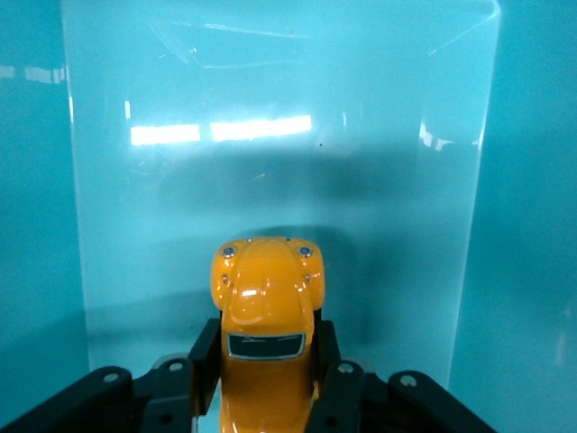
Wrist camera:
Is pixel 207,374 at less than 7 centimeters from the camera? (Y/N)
N
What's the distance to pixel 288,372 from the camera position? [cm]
Its depth is about 13.2 centimeters.
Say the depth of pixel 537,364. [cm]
I'd say 15.4 centimeters.
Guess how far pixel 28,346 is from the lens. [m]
Close to 0.161 meters.
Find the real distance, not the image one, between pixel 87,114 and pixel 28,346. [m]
Somewhere around 0.118 meters.
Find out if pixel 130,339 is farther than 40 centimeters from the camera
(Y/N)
N
